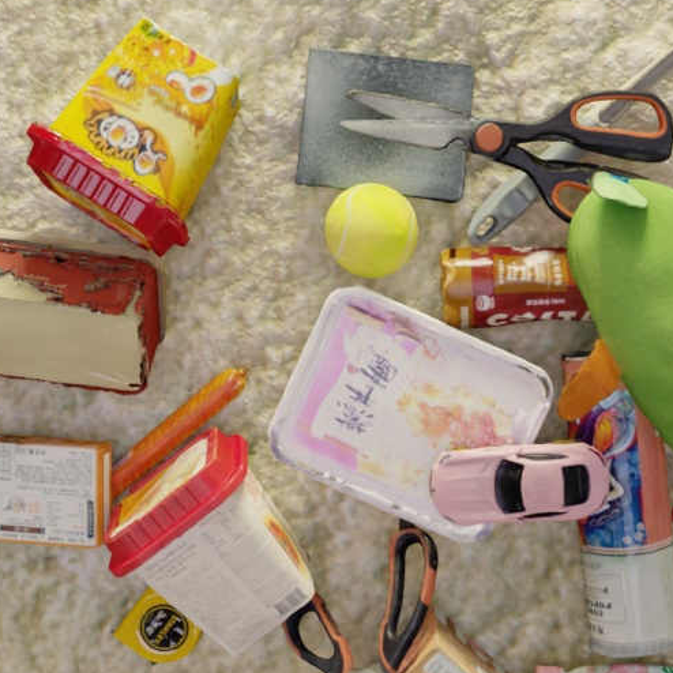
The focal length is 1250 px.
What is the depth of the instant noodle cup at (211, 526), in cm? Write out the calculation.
Edges: (152, 474), (279, 626)
Real size ≈ 14.0 cm
Size in pixels = √((279 − 152)² + (626 − 474)²) = 198 px
Distance = focal length × real size / size in pixels = 1250 × 14.0 / 198 = 88.4 cm
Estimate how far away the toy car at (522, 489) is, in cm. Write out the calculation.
Edges: (430, 488), (612, 479)
Real size ≈ 12.4 cm
Size in pixels = √((612 − 430)² + (488 − 479)²) = 182 px
Distance = focal length × real size / size in pixels = 1250 × 12.4 / 182 = 85.2 cm
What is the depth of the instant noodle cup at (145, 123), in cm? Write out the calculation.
Edges: (196, 50), (92, 217)
Real size ≈ 13.4 cm
Size in pixels = √((196 − 92)² + (217 − 50)²) = 197 px
Distance = focal length × real size / size in pixels = 1250 × 13.4 / 197 = 85.0 cm
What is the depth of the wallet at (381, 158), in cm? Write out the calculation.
Edges: (299, 134), (467, 152)
Real size ≈ 12.0 cm
Size in pixels = √((467 − 299)² + (152 − 134)²) = 169 px
Distance = focal length × real size / size in pixels = 1250 × 12.0 / 169 = 88.8 cm
